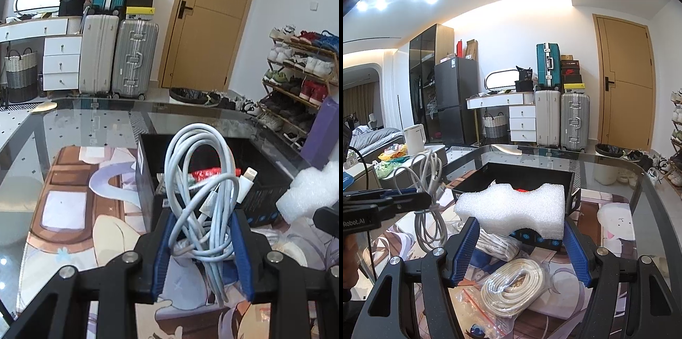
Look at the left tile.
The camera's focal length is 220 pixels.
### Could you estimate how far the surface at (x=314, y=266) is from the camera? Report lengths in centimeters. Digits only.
21.1

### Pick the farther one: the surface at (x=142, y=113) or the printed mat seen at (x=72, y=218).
surface at (x=142, y=113)

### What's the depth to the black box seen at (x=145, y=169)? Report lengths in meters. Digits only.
0.225

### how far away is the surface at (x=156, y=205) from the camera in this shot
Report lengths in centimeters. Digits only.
19.4

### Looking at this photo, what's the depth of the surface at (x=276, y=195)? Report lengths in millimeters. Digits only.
235

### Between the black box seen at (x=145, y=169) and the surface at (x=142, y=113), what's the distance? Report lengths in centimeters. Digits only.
35.6

